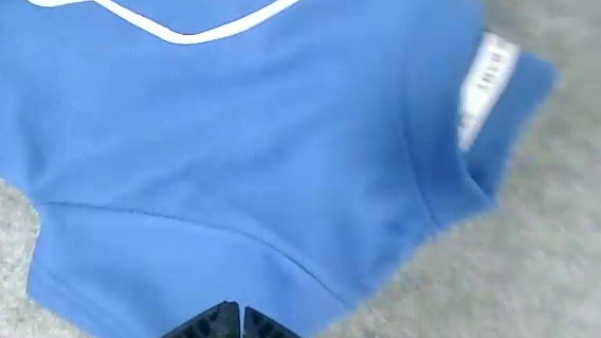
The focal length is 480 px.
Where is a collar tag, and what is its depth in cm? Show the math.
Position in the image: (478, 79)
Endpoints: (463, 85), (497, 100)
Apparent span = √((497 - 463)² + (100 - 85)²) = 37 px
Real span ≈ 1.5 cm
Distance = focal length × real span / apparent span = 480 × 1.5 / 37 = 19.5 cm
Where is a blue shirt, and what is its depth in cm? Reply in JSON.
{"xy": [231, 145], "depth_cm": 19.9}
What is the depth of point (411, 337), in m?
0.236
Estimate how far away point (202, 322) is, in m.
0.125
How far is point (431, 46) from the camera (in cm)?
18.4
